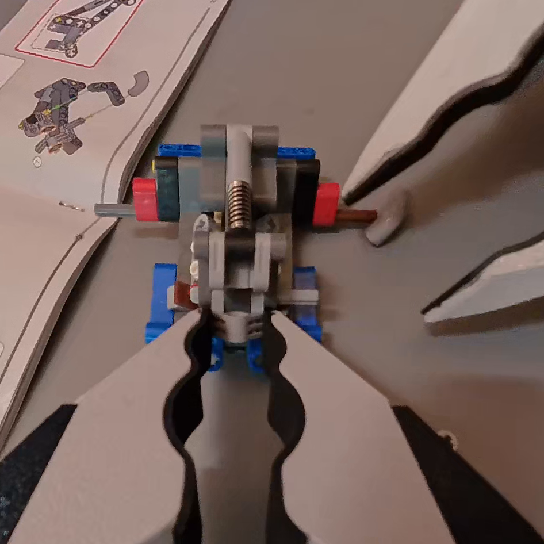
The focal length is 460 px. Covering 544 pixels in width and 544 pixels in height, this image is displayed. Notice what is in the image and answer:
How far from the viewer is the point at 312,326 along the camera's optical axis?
155 mm

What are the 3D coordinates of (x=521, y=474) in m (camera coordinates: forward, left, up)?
(0.141, -0.078, -0.065)

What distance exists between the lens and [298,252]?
0.608ft

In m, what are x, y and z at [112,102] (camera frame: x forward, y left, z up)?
(0.220, 0.071, 0.071)

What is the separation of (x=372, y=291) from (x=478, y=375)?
0.151 ft

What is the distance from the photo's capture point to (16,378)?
15.8 centimetres

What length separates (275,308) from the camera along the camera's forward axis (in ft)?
0.482

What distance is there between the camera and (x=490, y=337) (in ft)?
0.537

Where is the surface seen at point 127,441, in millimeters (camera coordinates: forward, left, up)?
(80, 27, -32)

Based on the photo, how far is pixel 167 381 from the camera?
0.320 feet

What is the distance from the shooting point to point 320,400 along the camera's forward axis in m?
0.096

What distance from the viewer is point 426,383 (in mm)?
157

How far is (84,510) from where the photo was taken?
0.214 ft
